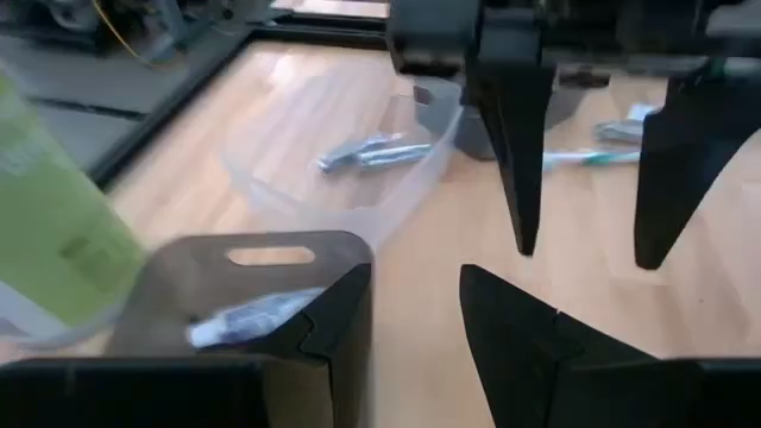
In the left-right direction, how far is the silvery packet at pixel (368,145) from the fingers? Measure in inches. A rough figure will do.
Left 1 inch.
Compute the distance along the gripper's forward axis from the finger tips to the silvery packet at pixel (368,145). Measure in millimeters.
Around 314 millimeters.
